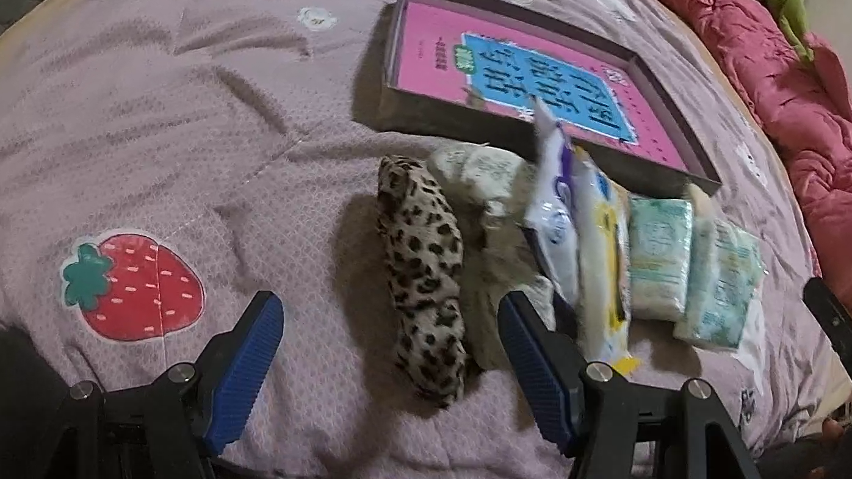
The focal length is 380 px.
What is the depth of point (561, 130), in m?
0.165
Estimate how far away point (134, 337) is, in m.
0.130
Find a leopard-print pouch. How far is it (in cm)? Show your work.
Location: (415, 219)
Endpoints: (389, 285), (460, 275)
Size in pixels = √((460 − 389)² + (285 − 275)²) = 72 px
True size ≈ 2.8 cm
Depth = focal length × true size / size in pixels = 380 × 2.8 / 72 = 14.8 cm
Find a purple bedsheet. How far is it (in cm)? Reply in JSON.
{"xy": [195, 108], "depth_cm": 20.3}
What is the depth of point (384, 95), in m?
0.211
